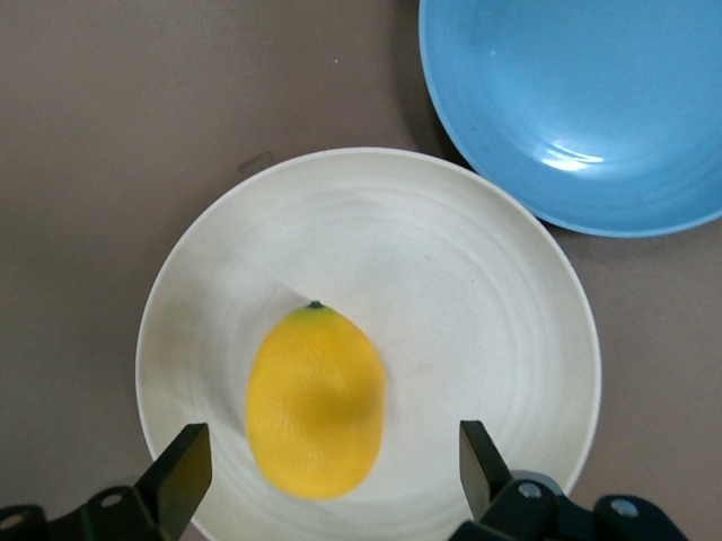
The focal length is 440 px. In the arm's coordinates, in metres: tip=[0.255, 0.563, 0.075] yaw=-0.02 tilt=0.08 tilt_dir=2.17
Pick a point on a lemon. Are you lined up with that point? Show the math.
Lemon: at (317, 382)
Going straight down, the gripper lands at: (339, 414)
Error right in the picture ≈ -0.009 m
Error up in the picture ≈ 0.013 m
Picture right, in the arm's axes = (cos(yaw), sin(yaw)) = (cos(-0.02), sin(-0.02)) = (1.000, -0.020)
Picture up, in the arm's axes = (-sin(yaw), cos(yaw)) = (0.020, 1.000)
Move = error right * picture right + error up * picture up = -0.009 * (1.000, -0.020) + 0.013 * (0.020, 1.000) = (-0.009, 0.013) m
Target = tip + move = (0.255, 0.563) + (-0.009, 0.013) = (0.246, 0.576) m
Length of the move = sqrt((-0.009)^2 + 0.013^2) = 0.016 m
Lined up (within 0.02 m)? 0.016 < 0.02, so yes
